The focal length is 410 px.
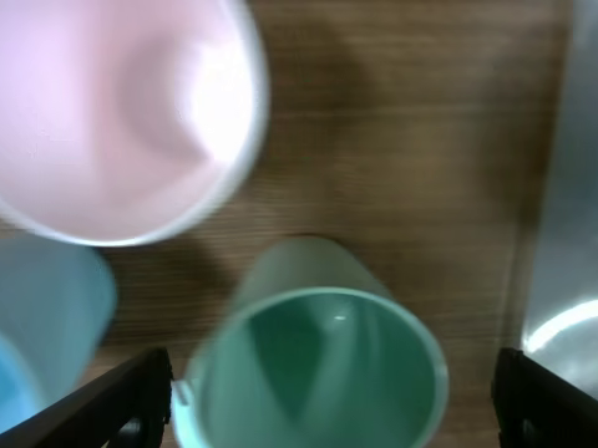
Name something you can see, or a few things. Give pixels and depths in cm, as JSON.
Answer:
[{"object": "green cup", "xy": [320, 366], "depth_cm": 18.4}]

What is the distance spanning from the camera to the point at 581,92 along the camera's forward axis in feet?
0.607

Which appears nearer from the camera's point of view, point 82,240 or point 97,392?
point 97,392

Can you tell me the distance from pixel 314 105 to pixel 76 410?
148 mm

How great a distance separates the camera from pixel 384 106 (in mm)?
184

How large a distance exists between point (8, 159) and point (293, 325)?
138 mm

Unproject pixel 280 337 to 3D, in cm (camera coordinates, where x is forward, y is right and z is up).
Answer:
(19.8, -0.8, -5.5)

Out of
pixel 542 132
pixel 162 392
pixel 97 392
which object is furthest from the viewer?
pixel 542 132

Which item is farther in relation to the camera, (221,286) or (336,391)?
(221,286)

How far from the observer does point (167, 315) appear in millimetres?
206

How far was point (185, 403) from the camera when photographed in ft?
0.715

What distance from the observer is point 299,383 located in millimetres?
174

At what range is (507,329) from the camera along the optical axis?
0.713ft

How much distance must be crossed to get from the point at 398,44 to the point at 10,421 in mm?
215

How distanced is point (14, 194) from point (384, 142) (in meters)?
0.141

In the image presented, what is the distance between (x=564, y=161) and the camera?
194 mm

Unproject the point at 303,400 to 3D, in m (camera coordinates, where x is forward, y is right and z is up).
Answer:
(0.166, 0.002, -0.073)

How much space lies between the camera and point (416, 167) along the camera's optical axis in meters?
0.192
